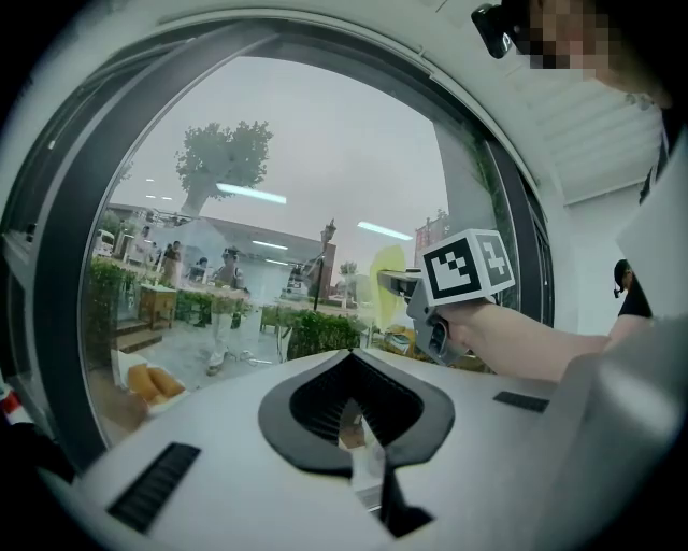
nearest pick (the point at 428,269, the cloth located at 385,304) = point at 428,269
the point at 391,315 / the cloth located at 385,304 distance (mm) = 30
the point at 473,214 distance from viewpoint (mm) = 764
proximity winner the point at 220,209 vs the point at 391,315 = point at 391,315
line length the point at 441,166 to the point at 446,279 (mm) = 984
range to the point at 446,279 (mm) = 138
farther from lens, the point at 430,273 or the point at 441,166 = point at 441,166
